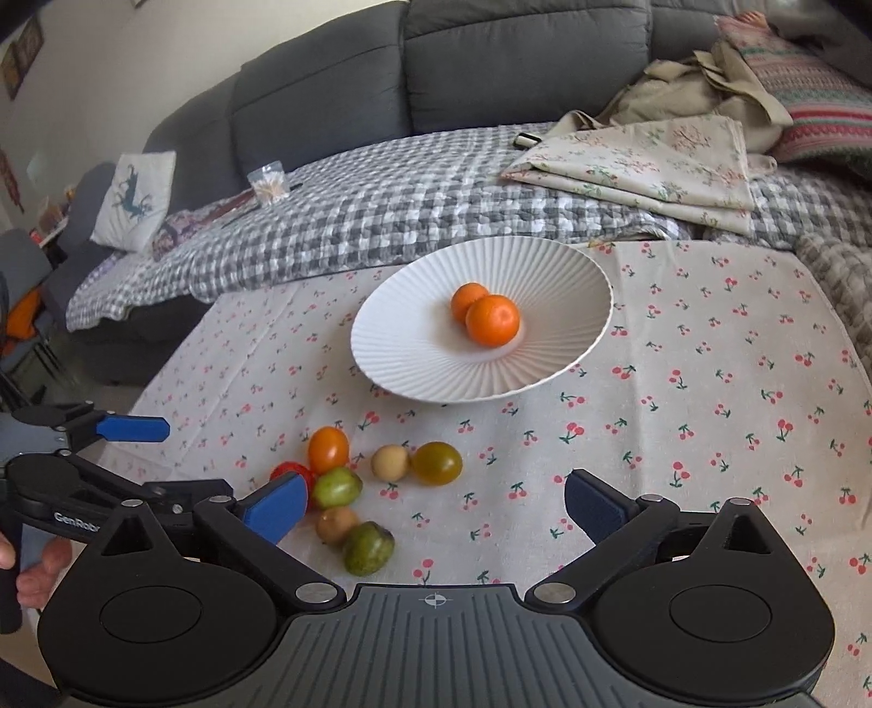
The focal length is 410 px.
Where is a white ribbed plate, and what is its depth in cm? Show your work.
Position in the image: (413, 348)
Edges: (351, 350), (612, 290)
Size in the image = √((612 - 351)² + (350 - 290)²) = 268 px
True size ≈ 20.9 cm
Distance from the camera = focal length · true size / size in the image = 410 · 20.9 / 268 = 32.0 cm
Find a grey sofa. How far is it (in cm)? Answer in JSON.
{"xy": [491, 66], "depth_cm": 68.0}
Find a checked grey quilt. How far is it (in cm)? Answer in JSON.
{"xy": [381, 218], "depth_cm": 48.8}
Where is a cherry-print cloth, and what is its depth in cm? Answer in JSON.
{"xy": [709, 382], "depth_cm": 24.7}
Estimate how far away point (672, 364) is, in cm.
27.0
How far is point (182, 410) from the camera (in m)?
0.406
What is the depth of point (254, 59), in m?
0.921
